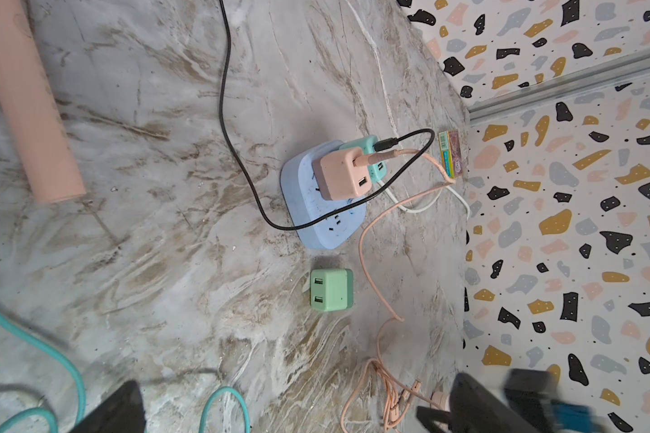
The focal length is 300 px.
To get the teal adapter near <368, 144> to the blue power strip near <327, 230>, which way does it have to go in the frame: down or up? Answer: down
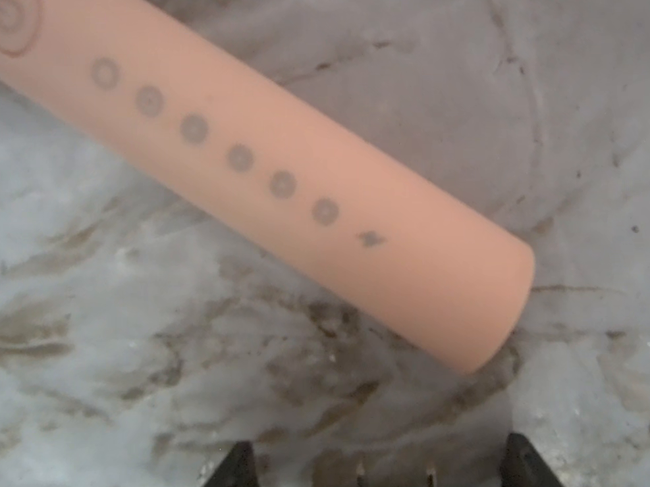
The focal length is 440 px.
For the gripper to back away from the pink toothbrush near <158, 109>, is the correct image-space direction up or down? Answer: down
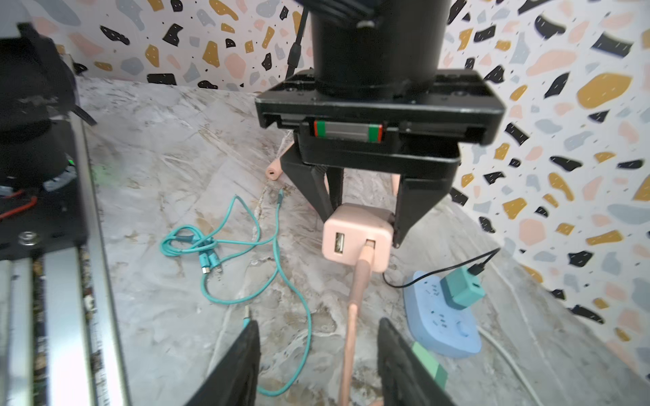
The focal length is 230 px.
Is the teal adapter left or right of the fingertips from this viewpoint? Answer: right
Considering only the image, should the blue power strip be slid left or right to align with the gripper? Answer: left
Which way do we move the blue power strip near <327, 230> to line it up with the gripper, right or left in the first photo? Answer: left
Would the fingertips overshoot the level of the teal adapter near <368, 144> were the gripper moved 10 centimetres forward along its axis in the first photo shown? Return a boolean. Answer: false
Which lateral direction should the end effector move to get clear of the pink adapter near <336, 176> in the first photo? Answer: left
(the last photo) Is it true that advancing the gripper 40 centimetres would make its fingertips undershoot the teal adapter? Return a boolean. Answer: false
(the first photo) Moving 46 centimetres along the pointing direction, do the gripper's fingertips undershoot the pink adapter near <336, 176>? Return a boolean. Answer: false
